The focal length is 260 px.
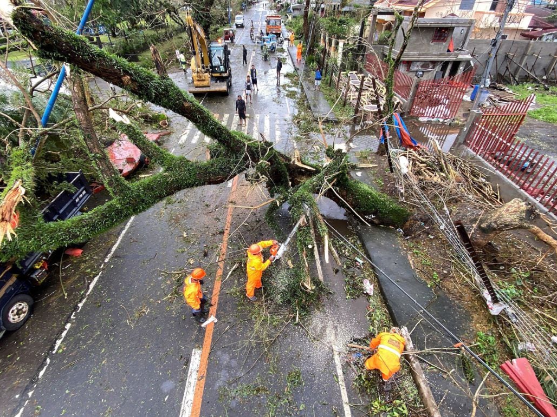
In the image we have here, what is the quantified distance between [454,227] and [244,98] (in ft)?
41.7

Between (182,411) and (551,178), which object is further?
(551,178)

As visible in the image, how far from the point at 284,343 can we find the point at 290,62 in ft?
76.4

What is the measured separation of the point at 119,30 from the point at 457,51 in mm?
26828

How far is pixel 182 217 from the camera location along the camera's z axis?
23.7 feet

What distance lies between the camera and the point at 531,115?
41.0 feet

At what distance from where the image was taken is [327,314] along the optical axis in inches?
196

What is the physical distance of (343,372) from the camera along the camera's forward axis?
13.7ft

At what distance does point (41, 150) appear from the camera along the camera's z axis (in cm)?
581

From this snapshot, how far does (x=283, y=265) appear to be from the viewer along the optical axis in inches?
223

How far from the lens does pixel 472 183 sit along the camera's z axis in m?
7.25

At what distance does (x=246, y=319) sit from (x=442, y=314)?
12.2 ft

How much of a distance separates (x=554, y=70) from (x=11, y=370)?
27.0m

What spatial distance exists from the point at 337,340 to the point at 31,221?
5746 mm

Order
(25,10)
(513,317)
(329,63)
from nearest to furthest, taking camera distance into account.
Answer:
(25,10), (513,317), (329,63)

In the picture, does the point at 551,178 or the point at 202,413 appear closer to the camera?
the point at 202,413

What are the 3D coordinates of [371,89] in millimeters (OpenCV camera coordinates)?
(5037, -6436, 14100)

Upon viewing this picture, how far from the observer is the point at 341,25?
798 inches

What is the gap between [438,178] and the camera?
716 cm

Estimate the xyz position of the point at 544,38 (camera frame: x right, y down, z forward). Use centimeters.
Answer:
(2208, -1414, 2193)

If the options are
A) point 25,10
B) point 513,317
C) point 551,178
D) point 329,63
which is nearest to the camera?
point 25,10

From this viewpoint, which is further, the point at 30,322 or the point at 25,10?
the point at 30,322

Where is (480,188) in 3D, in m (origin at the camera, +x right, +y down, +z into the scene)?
(5.57, -0.55, 7.24)
